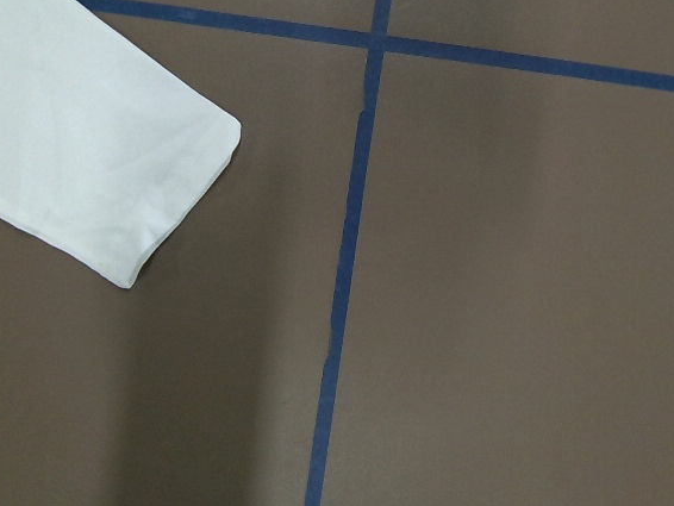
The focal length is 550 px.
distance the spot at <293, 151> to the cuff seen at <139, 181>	9.6 cm
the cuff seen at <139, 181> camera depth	34.3 cm
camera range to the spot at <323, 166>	34.3 cm
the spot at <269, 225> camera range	34.4 cm
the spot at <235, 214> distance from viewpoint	34.5 cm
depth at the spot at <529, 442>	34.4 cm
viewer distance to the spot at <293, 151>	34.3 cm
